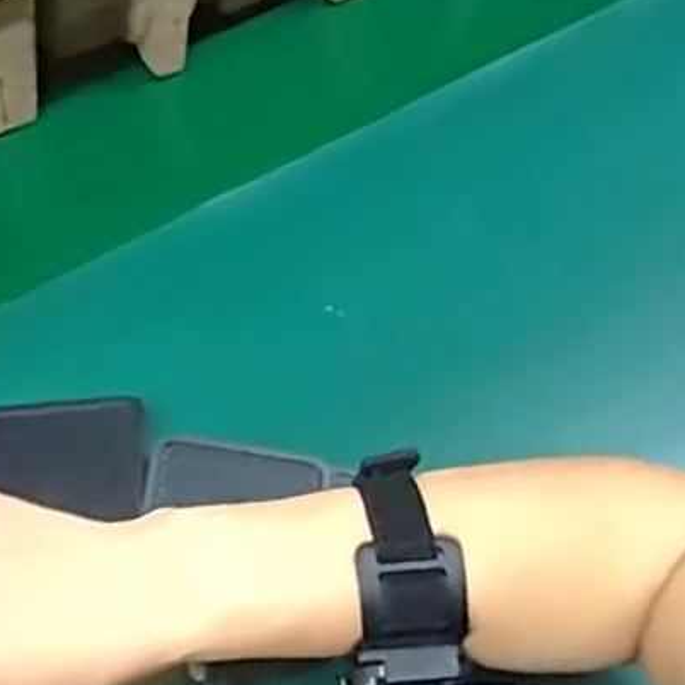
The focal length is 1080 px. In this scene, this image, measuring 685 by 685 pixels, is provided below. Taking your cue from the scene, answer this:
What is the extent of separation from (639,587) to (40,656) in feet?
0.641

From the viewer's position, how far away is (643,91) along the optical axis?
26.12 inches

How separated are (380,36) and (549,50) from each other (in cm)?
12.8

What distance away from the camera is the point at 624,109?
662 millimetres

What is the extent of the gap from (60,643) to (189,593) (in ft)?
0.144

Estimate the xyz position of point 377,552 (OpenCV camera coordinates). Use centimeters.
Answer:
(1.1, 7.0, 35.3)

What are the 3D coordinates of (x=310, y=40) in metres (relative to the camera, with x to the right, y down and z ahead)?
(-0.022, -0.194, 0.705)

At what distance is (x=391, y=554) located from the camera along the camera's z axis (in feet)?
1.159

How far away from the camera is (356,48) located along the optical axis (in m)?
0.738

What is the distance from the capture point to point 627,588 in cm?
36.0

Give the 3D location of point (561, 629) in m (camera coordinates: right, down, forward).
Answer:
(0.073, 0.097, 0.367)

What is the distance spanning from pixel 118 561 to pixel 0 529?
4.4 centimetres

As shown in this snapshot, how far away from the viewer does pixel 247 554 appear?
352mm

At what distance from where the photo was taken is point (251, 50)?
68.7cm

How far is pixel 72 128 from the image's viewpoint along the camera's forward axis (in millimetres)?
632

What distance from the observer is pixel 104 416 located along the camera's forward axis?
0.463 m

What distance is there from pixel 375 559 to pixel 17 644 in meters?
0.118

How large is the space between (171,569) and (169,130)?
15.63 inches
